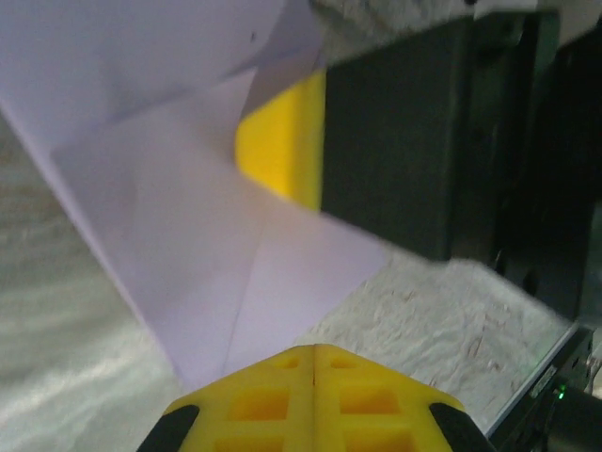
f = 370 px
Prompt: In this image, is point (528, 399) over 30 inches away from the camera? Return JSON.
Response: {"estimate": false}

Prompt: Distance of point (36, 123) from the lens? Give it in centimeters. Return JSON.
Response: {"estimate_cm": 8.9}

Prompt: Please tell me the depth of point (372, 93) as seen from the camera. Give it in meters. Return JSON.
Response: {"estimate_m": 0.086}

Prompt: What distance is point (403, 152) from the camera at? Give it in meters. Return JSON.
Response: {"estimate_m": 0.086}

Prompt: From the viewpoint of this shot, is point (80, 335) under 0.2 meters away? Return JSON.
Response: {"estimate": true}

